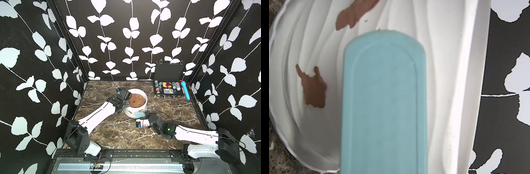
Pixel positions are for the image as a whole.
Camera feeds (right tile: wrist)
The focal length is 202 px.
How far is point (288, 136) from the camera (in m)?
0.19
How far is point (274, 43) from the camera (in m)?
0.17
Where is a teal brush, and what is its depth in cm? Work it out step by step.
Location: (384, 118)
Edges: (340, 160), (426, 160)
Size in pixels = 426 − 340 = 86 px
True size ≈ 3.2 cm
Distance = focal length × true size / size in pixels = 202 × 3.2 / 86 = 7.5 cm
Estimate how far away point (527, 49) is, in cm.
50.2
